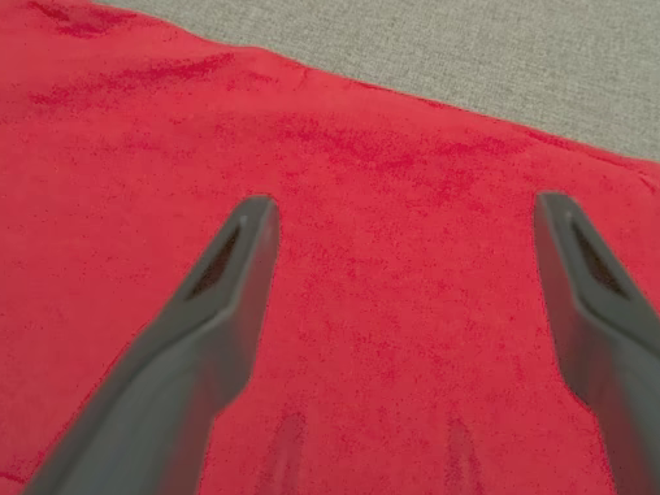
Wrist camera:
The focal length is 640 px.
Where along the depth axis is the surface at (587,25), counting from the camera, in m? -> around 0.272m
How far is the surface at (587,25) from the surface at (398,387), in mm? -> around 185mm
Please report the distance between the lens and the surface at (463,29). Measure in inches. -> around 10.5in
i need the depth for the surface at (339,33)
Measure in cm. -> around 26.2cm
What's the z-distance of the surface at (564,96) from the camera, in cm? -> around 25.1cm
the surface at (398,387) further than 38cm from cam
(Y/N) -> N
